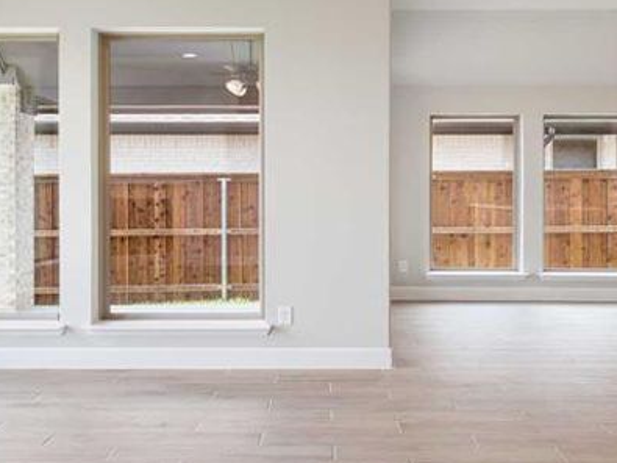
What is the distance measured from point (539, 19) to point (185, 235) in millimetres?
4076

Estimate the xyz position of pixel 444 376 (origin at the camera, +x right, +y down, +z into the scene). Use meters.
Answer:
(0.83, 0.88, 5.03)

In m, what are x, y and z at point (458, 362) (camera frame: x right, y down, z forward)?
(0.99, 0.86, 5.46)

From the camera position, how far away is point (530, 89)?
853 cm

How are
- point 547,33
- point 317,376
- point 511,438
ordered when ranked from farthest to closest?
point 547,33, point 317,376, point 511,438

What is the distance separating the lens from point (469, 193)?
8.81m

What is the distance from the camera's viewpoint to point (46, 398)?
4477mm

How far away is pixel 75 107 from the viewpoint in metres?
5.19

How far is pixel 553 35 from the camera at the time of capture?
7704 mm

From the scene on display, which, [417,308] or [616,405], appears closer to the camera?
[616,405]

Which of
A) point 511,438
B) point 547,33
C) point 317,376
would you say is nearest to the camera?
point 511,438

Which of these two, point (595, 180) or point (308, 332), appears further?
point (595, 180)

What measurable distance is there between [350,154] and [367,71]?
520mm

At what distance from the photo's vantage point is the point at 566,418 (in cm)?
410

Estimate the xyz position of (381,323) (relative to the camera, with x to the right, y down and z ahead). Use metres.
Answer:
(0.46, 0.56, 5.13)

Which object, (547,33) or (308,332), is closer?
(308,332)

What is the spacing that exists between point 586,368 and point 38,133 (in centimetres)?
383

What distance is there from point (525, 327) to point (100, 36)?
161 inches

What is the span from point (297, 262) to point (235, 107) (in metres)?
1.15

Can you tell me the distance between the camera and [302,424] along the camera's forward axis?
397 cm

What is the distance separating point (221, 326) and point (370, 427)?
5.19 ft

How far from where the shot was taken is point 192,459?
3473 mm

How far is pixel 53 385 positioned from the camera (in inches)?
187
